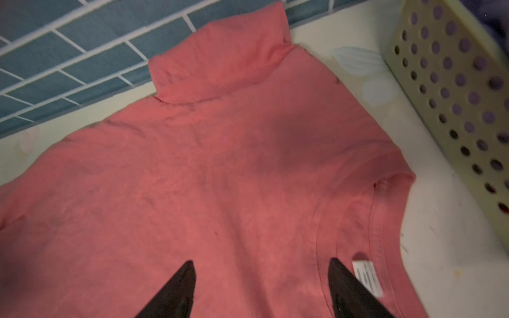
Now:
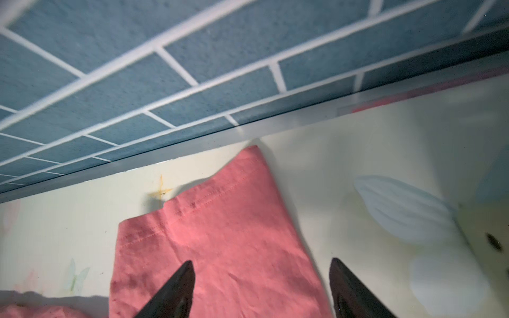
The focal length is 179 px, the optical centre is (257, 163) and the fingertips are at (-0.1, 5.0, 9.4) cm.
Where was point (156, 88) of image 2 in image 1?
out of view
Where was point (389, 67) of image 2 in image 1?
out of view
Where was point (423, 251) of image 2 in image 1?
[368, 79]
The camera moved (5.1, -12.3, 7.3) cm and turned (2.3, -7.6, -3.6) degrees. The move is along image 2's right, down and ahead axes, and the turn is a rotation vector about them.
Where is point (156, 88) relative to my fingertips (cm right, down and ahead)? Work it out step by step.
Match in image 1: out of view, so can't triangulate
Depth by eye ≈ 14.0 cm
Right of the camera ≈ -7.9 cm
Down from the camera ≈ -5.5 cm
From the fingertips = (right, down, depth) - fingertips = (-7.9, -5.5, 14.0) - (-0.1, 5.0, 9.4) = (-7.8, -10.5, 4.6) cm
Would the fingertips close on that exact spot? no
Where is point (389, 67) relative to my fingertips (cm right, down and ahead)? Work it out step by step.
Match in image 1: out of view, so can't triangulate
Depth by eye ≈ 13.5 cm
Right of the camera ≈ 10.0 cm
Down from the camera ≈ -6.8 cm
From the fingertips = (right, down, depth) - fingertips = (10.0, -6.8, 13.5) - (-0.1, 5.0, 9.4) = (10.1, -11.8, 4.1) cm
Would the fingertips close on that exact spot? no
